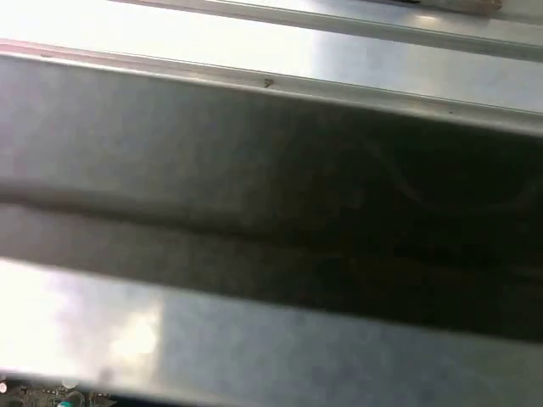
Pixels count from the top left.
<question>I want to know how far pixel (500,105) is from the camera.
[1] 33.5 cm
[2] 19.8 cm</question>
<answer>[2]</answer>
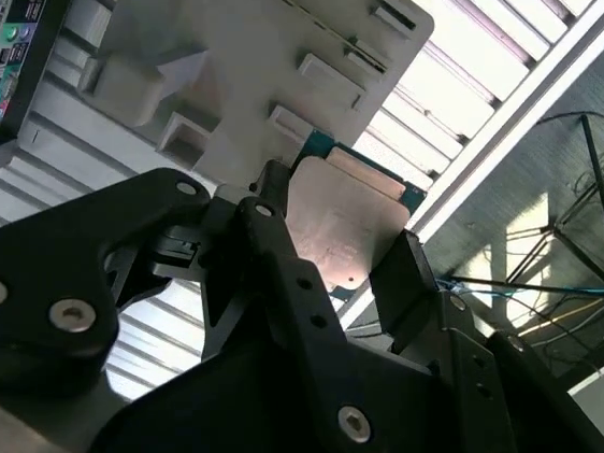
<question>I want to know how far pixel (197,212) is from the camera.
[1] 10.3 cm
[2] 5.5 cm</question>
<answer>[1]</answer>
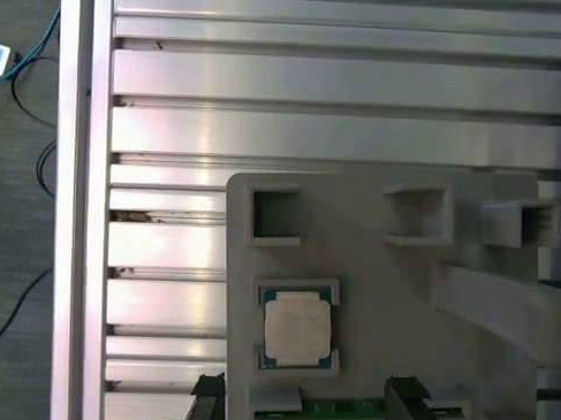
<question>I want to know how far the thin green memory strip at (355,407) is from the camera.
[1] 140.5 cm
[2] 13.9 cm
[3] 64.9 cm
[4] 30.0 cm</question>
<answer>[4]</answer>
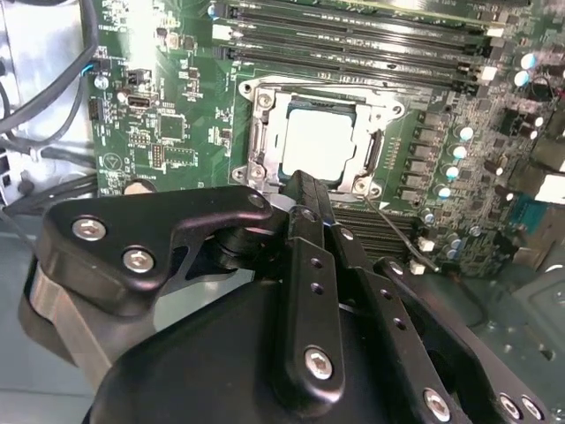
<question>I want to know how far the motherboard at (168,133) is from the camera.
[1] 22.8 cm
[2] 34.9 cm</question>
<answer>[1]</answer>
